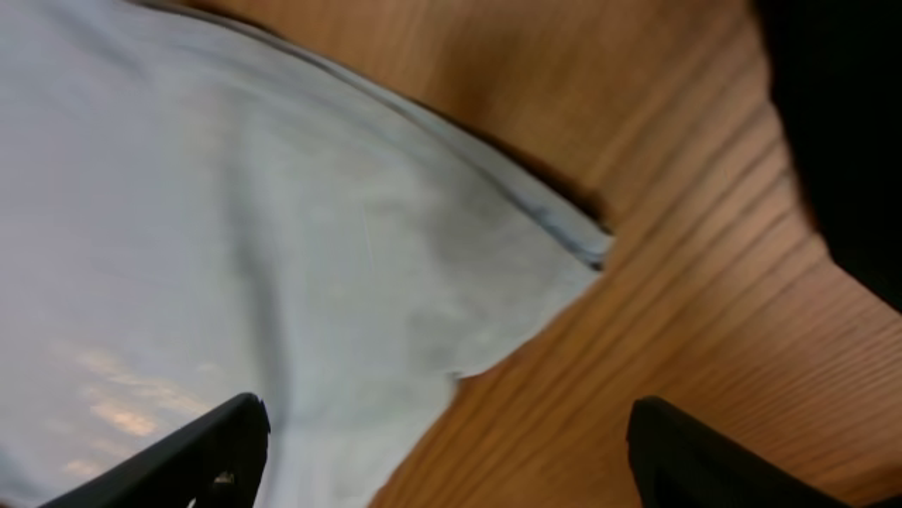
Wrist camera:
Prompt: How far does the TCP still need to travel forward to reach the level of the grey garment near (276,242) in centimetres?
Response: About 10.5 cm.

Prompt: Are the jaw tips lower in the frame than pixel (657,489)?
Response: No.

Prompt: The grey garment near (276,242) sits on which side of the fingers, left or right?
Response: Left.

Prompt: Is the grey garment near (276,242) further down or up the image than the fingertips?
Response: Up.

